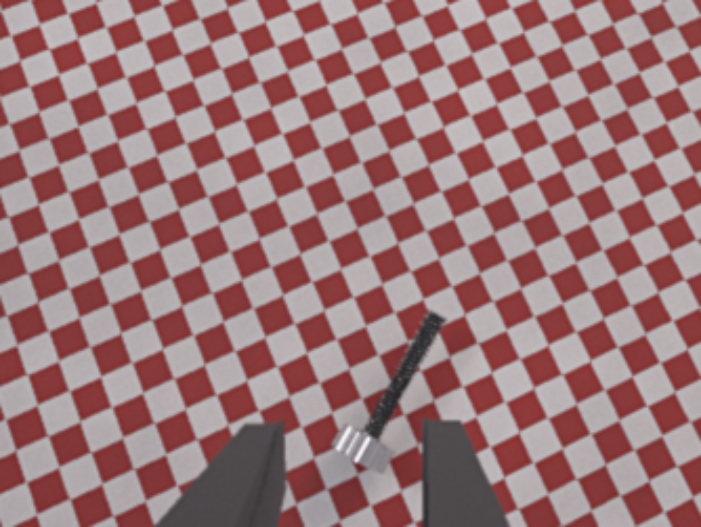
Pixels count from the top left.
Measured in 3D, the distance from the bolt at (389,402) to pixel (544,101) is 0.092 meters.
The camera's distance to the bolt at (389,402) comes out to 0.233 meters.
Pixel (217,177) is at a depth of 0.256 meters.
The photo places pixel (462,200) at a depth of 0.249 meters.
The z-distance from the camera to pixel (544,101) is 0.252 meters.
The actual distance between pixel (462,200) and pixel (64,13) is close to 0.124 meters.
